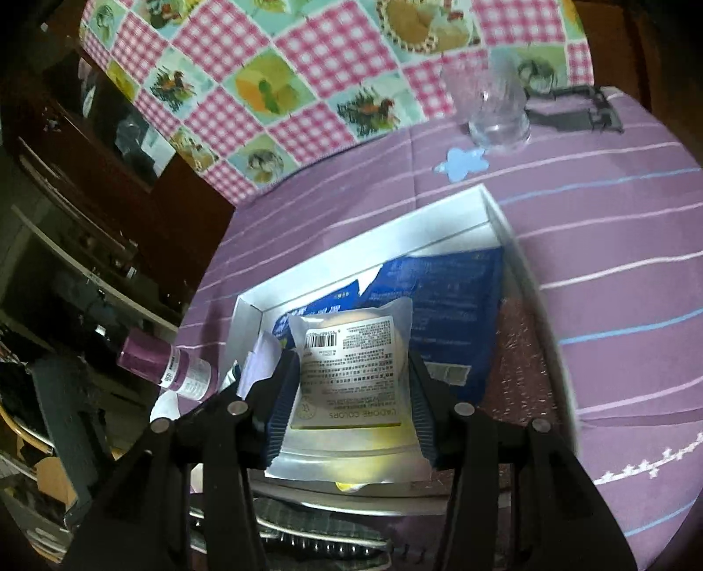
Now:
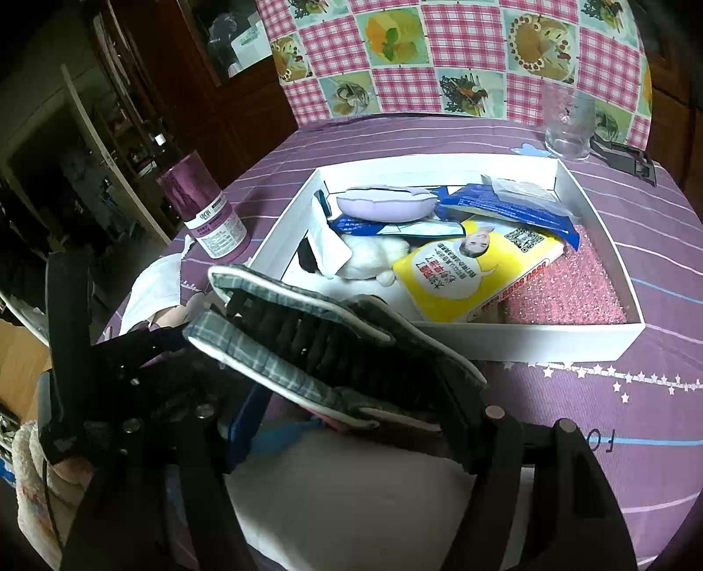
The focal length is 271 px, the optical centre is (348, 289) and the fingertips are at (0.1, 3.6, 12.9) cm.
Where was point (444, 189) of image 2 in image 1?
[355, 286]
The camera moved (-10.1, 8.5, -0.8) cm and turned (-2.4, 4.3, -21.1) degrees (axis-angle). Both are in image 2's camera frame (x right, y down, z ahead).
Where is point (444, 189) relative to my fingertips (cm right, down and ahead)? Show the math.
Same point in image 1: (355, 286)
Lens distortion: too large to triangulate
Depth by eye ≈ 25.0 cm
Right of the camera ≈ 9.8 cm
Down from the camera ≈ -10.2 cm
Offset = (right, down, depth) - fingertips = (9.8, -10.2, 25.0) - (0.1, 3.6, 12.9) = (9.7, -13.8, 12.1) cm
Between the fingers? no
